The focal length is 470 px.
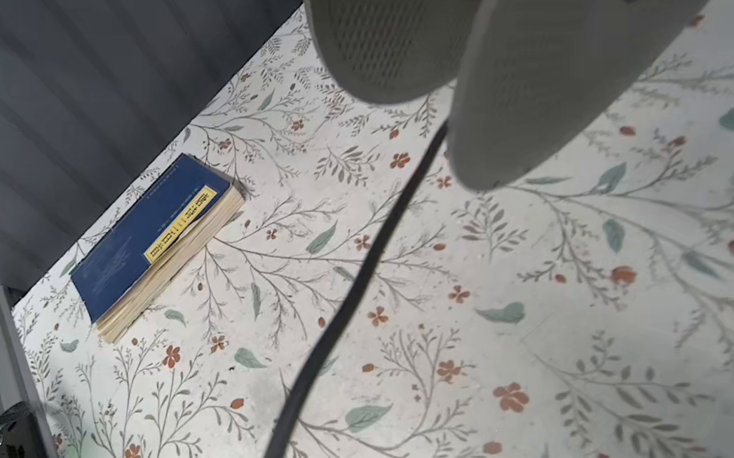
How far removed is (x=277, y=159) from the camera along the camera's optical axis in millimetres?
469

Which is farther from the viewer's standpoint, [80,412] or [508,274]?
[80,412]

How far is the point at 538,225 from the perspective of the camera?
351 millimetres

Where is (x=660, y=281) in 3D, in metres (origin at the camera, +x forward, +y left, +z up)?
(0.311, -0.155, -0.028)

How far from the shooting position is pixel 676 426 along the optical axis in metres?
0.27

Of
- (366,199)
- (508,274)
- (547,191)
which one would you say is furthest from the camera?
(366,199)

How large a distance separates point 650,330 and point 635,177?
9.9cm

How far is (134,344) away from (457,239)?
286mm

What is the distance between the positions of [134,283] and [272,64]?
30.3 centimetres

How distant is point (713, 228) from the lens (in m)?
0.32

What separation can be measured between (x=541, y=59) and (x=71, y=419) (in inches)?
16.80

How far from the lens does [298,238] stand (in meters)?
0.40

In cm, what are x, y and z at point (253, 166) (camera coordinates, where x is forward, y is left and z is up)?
(47.6, 11.9, 6.1)

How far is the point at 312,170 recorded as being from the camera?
445 millimetres

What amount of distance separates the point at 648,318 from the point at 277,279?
236 mm

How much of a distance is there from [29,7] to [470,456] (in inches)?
21.65

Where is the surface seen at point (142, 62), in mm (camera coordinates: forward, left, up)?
(543, 279, 195)

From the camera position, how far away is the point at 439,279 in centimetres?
34.8

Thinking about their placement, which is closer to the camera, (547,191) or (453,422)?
(453,422)

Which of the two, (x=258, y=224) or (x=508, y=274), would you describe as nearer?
(x=508, y=274)

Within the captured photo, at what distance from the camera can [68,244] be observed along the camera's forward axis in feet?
1.82

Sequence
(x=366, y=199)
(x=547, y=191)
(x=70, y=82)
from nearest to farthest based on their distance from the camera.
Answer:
(x=547, y=191) → (x=366, y=199) → (x=70, y=82)

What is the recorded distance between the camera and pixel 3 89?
43.7cm
